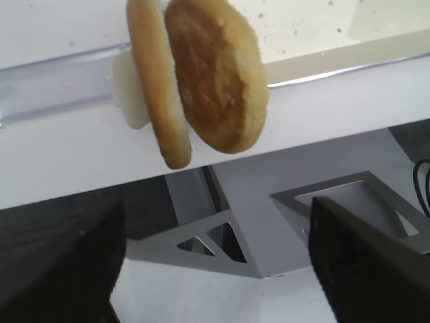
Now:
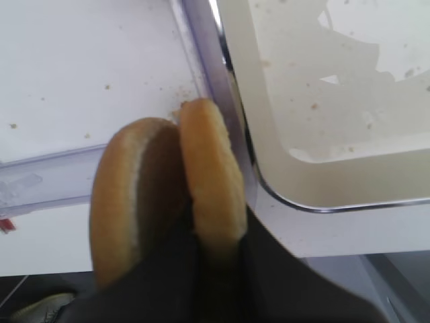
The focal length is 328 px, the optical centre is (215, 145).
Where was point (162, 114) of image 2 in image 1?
hidden
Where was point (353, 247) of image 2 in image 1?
[284, 141]
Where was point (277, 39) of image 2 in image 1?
out of view
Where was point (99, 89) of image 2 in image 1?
out of view
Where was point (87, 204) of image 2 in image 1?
[60, 118]
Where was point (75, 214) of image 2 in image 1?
[46, 130]
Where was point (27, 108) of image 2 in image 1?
[13, 14]
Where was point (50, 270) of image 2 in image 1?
[7, 202]
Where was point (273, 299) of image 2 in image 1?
on the gripper
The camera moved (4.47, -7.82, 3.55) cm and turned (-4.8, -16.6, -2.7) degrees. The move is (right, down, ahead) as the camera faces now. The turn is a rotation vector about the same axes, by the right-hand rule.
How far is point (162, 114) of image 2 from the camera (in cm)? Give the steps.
Match in image 1: hidden, so can't triangulate
Depth ≈ 16.5 cm
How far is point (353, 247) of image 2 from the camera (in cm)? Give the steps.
Match in image 1: (284, 141)
Lens distortion: small
Without the rotation = (284, 141) rotated by (4.8, 16.6, 2.7) degrees = (394, 117)
Disparity in y = 117 − 247 = -130 px
Pixels from centre = 117 − 145 = -28 px
Depth = (focal length × move down − pixels from centre × move ahead) ÷ disparity = (328 × (-7.82) − (-28) × 3.55) ÷ (-130) = (-2564.96 − (-99.4)) ÷ (-130) = -2465.56 ÷ (-130) = 19.0 cm
